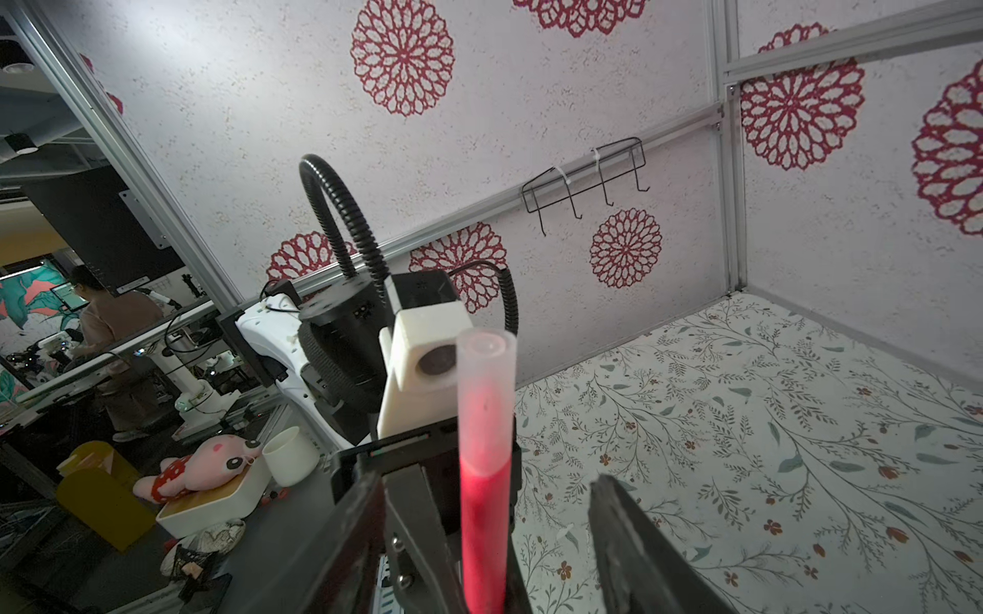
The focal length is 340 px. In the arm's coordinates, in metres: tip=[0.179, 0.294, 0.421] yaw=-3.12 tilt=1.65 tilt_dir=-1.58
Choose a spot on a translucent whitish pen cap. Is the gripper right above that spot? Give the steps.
Translucent whitish pen cap: at (486, 348)
Going straight down, the gripper lands at: (484, 494)
Gap right in the image ≈ 0.013 m
Gap up in the image ≈ 0.009 m
Image right, in the arm's axes = (cos(yaw), sin(yaw)) = (cos(-3.12), sin(-3.12)) = (-1.000, -0.022)
Image up, in the arm's axes = (-sin(yaw), cos(yaw)) = (0.022, -1.000)
Move = gap right × image right + gap up × image up = 0.013 × (-1.000, -0.022) + 0.009 × (0.022, -1.000) = (-0.013, -0.009) m
Target = tip + move = (0.179, 0.294) + (-0.013, -0.009) = (0.166, 0.285) m
Distance to move = √((-0.013)² + (-0.009)²) = 0.016 m
Lined up (within 0.02 m)? 0.016 < 0.02, so yes
